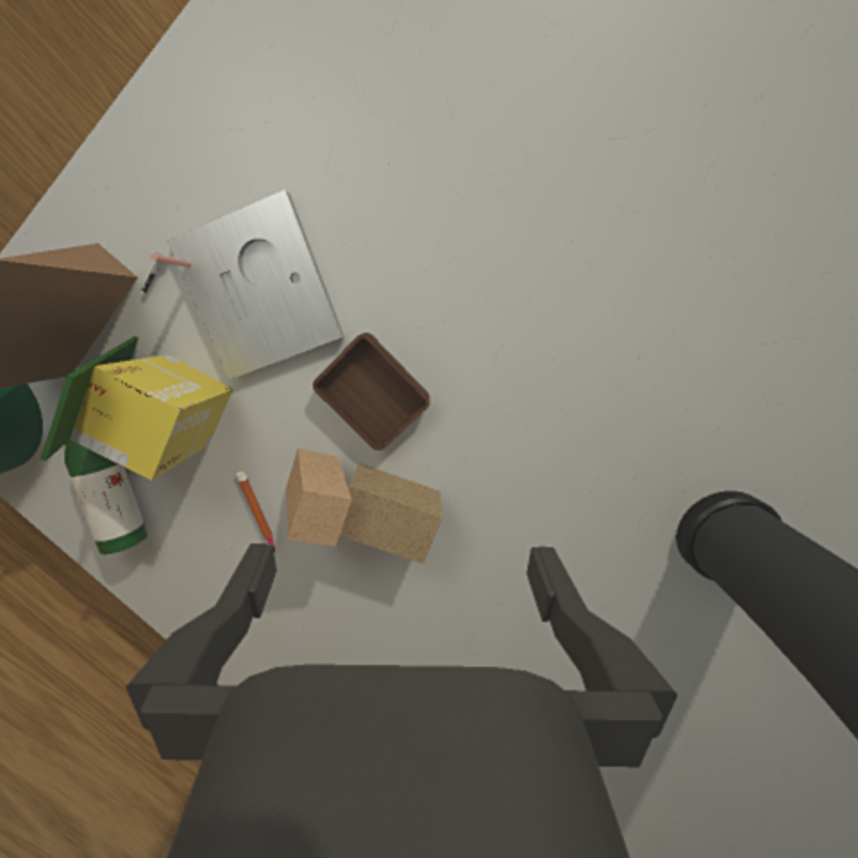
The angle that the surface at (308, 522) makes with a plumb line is 71 deg.
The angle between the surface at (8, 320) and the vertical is 0 deg.
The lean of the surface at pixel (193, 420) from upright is 0 deg.
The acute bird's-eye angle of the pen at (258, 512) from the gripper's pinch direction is 71 deg.
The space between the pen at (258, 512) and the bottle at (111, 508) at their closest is 4.2 inches.
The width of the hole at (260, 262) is 1.6 inches.
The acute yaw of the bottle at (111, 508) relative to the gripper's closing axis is 79 deg.
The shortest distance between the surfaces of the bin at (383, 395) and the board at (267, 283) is 0.3 inches.
